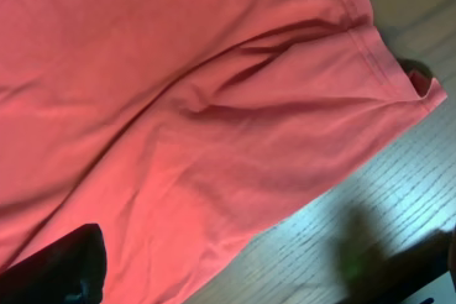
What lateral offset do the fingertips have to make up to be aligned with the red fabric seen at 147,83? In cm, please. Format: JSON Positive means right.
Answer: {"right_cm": -10.6}
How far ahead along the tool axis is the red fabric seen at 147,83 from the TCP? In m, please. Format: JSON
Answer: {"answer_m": 0.236}
